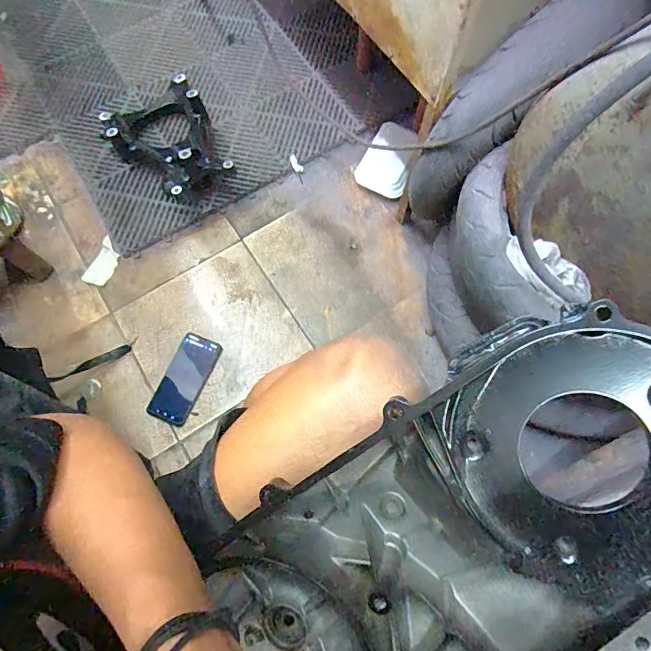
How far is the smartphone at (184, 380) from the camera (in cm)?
81.2
